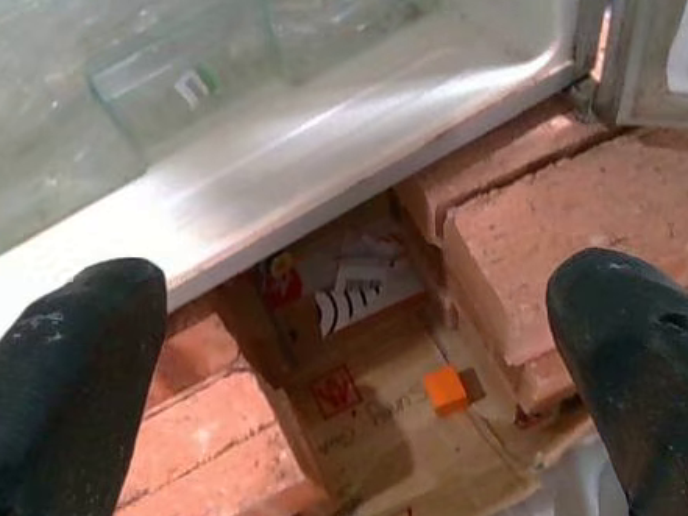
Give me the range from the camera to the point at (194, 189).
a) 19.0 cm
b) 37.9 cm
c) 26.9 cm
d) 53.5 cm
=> b
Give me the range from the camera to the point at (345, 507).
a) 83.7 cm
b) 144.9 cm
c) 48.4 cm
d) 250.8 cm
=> c
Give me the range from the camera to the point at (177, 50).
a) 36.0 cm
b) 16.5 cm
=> a
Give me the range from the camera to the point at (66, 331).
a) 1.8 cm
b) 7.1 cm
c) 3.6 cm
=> b
